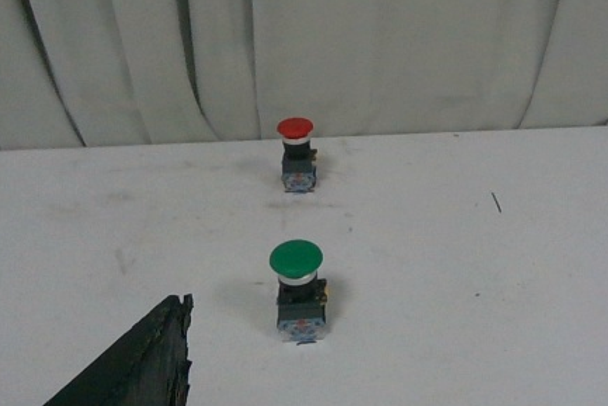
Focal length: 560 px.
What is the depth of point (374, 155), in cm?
67.2
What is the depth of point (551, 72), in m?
0.659
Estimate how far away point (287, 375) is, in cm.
40.3
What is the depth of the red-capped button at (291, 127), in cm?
57.6
